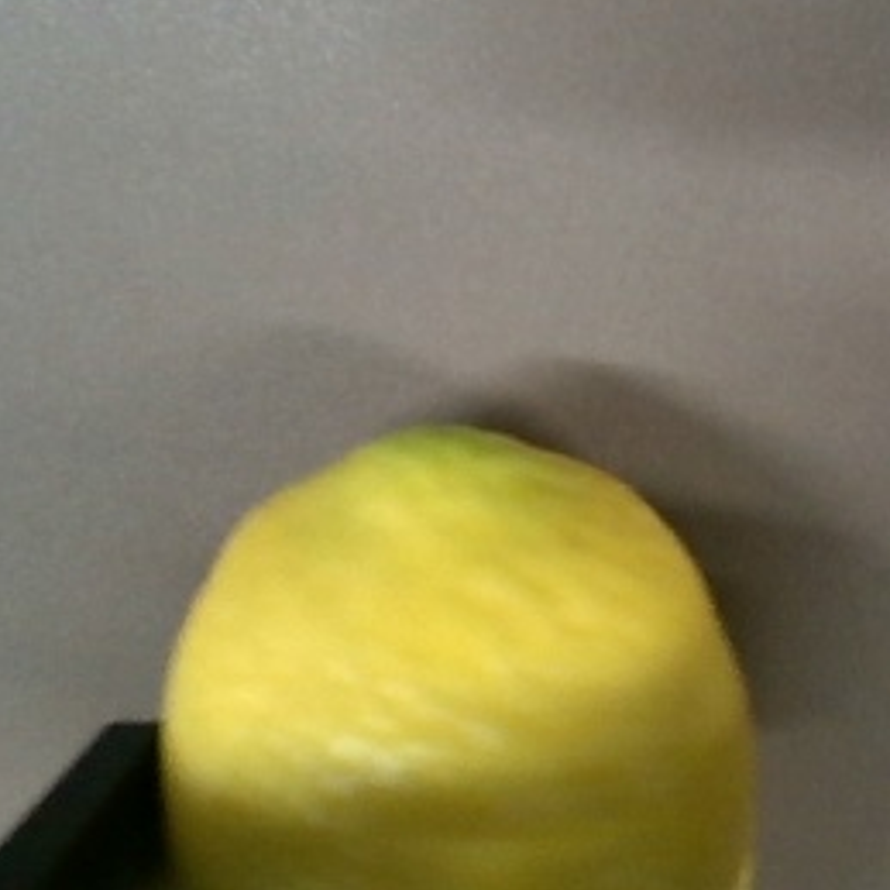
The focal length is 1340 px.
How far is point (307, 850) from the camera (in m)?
0.125
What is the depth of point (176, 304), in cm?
17.1
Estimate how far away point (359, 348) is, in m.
0.171
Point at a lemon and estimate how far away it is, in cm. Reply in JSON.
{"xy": [462, 754], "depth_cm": 12.3}
